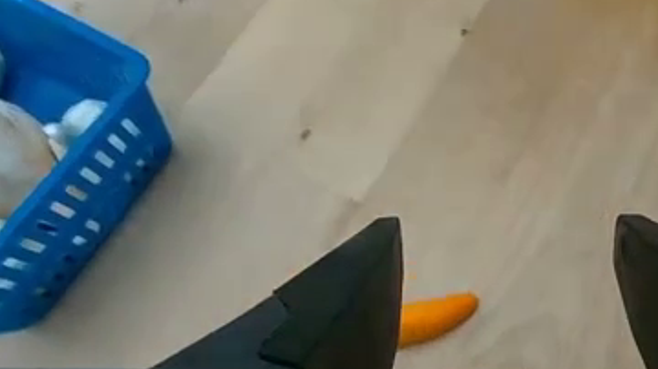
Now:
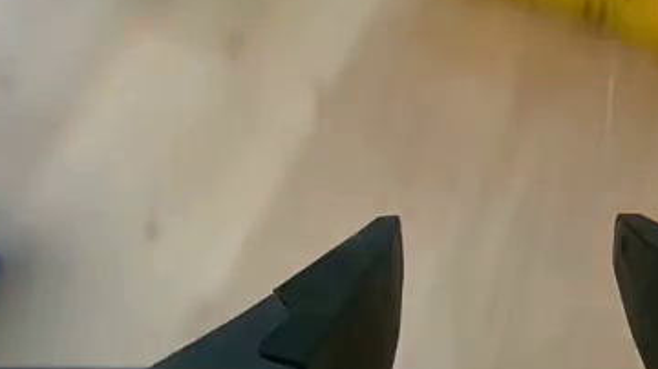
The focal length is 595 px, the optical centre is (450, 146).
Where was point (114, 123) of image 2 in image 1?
[274, 36]
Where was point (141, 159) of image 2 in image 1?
[298, 71]
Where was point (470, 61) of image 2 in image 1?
[612, 3]
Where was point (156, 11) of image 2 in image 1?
out of view
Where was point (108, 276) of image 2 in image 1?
[267, 171]
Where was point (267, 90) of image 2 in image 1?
[415, 17]
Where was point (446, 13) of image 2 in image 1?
out of view
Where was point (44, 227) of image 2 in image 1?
[212, 123]
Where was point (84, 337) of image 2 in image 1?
[245, 221]
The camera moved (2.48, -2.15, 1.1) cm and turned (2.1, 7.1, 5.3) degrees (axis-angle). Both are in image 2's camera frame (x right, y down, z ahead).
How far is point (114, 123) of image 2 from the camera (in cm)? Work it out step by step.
In image 1: (274, 36)
Lens distortion: small
Corrected for the turn = (274, 36) rotated by (-2.1, -7.1, -5.3) degrees = (183, 75)
Disparity in x = 183 - 114 = 69 px
Pixels from centre = 183 - 450 = -267 px
Depth = (focal length · move right - pixels from centre · move ahead) / disparity = (595 · 2.48 - (-267) · 1.1) / 69 = (1475.6 - (-293.7)) / 69 = 1769.3 / 69 = 25.6 cm
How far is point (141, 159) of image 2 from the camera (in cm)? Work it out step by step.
In image 1: (298, 71)
Lens distortion: small
Corrected for the turn = (298, 71) rotated by (-2.1, -7.1, -5.3) degrees = (212, 109)
Disparity in x = 212 - 141 = 71 px
Pixels from centre = 212 - 450 = -238 px
Depth = (focal length · move right - pixels from centre · move ahead) / disparity = (595 · 2.48 - (-238) · 1.1) / 71 = (1475.6 - (-261.8)) / 71 = 1737.4 / 71 = 24.5 cm
